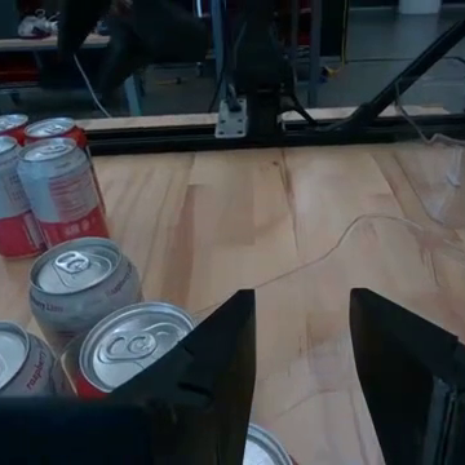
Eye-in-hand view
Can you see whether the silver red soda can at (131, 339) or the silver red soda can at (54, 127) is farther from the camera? The silver red soda can at (54, 127)
